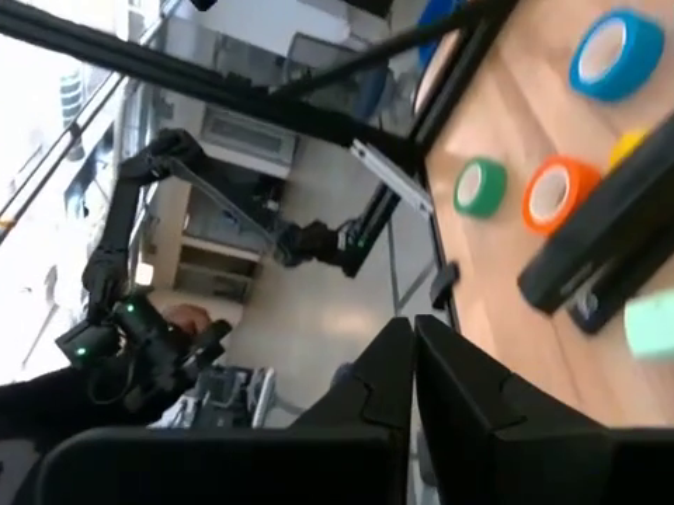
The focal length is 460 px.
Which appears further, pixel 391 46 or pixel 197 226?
pixel 197 226

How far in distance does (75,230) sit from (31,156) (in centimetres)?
99.0

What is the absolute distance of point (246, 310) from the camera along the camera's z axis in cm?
560.0

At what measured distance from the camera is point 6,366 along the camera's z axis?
4461 mm

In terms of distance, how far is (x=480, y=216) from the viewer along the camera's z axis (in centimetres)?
46.5

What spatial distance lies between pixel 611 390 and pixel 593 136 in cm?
19.2

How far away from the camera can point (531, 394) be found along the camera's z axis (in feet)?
0.209

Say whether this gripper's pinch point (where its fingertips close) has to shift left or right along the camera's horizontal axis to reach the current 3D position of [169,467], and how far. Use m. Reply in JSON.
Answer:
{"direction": "left", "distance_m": 0.030}

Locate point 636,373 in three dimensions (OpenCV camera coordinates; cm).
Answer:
(17.9, 7.2, 25.7)

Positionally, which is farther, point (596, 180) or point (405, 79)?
point (405, 79)

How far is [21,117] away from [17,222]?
152.3 cm

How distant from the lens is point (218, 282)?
18.002ft

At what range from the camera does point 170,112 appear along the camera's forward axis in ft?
17.179

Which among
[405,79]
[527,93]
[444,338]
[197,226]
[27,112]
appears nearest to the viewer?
[444,338]

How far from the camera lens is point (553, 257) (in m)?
0.273

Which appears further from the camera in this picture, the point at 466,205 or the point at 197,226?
the point at 197,226

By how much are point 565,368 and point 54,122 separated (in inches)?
194.71

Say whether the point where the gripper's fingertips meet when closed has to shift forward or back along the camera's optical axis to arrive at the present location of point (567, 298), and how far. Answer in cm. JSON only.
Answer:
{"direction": "forward", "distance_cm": 16.5}

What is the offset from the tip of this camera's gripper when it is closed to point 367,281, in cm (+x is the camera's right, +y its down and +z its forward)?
(20.9, 19.1, 318.9)

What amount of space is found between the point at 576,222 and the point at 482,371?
229 millimetres

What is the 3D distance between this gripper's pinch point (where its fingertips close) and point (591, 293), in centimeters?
23.2

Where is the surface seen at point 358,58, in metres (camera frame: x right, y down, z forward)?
(0.028, -0.243, 0.564)

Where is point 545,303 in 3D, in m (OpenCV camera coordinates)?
(0.132, 0.032, 0.277)

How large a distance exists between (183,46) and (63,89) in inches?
51.46

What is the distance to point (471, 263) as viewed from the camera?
1.544 feet

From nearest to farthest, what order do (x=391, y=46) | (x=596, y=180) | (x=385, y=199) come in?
(x=596, y=180)
(x=391, y=46)
(x=385, y=199)

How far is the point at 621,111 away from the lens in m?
0.318
